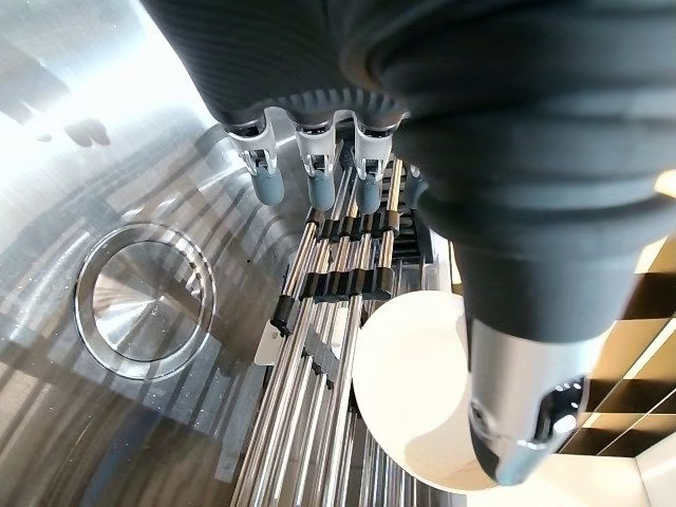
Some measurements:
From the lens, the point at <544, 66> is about 1.7 inches away.
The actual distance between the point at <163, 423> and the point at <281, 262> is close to 10.6 inches.
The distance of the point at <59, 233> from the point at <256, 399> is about 11.0 inches.
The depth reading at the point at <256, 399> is 16.7 inches.
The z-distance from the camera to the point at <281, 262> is 20.3 inches.
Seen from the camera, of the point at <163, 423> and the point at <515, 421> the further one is the point at <163, 423>.
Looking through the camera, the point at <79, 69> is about 10.7 inches away.
